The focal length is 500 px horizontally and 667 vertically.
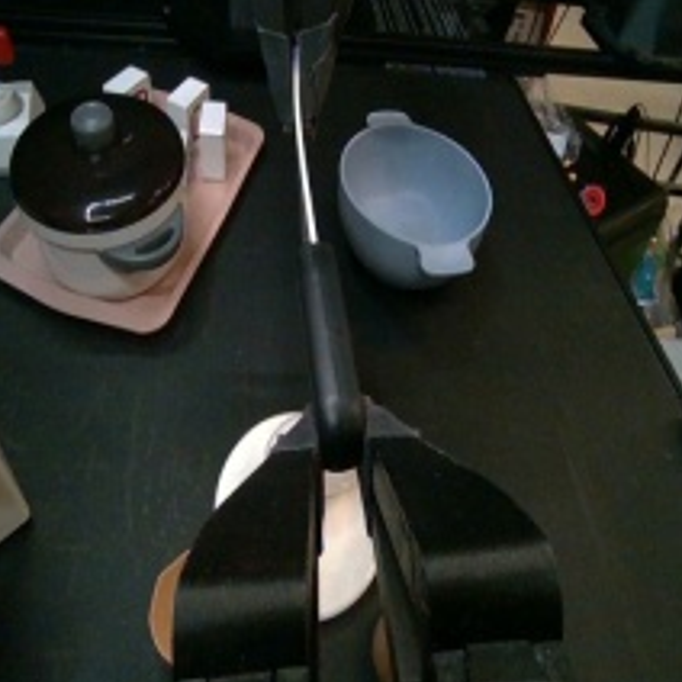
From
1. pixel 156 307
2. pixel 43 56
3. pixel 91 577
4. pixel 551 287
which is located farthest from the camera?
pixel 43 56

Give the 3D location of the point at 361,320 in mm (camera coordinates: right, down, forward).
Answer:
(15, -12, 384)

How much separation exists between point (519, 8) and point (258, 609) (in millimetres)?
901

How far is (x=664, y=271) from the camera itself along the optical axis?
1.47m

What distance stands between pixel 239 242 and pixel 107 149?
115 mm

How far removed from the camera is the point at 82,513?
0.898 feet

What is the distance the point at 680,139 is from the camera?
4.544 feet

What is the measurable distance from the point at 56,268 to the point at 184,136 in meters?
0.15

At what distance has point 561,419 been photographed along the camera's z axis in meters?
0.36

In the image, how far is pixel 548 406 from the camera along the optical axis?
0.37m

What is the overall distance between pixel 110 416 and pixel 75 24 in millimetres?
397

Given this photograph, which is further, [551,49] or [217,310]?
[551,49]

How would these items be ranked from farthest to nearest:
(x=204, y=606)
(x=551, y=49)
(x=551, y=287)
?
1. (x=551, y=49)
2. (x=551, y=287)
3. (x=204, y=606)

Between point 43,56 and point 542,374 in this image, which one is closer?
point 542,374

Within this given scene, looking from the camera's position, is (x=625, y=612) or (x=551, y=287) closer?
(x=625, y=612)

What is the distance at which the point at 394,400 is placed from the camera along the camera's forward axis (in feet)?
1.15

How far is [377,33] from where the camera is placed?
0.61 m

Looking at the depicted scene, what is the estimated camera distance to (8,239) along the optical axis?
364 mm

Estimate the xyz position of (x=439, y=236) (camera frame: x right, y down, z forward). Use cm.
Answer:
(8.4, -6.7, 43.5)

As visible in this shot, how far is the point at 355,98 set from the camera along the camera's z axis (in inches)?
21.77

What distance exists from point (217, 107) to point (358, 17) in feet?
1.02

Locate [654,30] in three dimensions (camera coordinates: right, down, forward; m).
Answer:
(0.402, -0.299, 0.658)

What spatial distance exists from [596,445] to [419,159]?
22.4cm
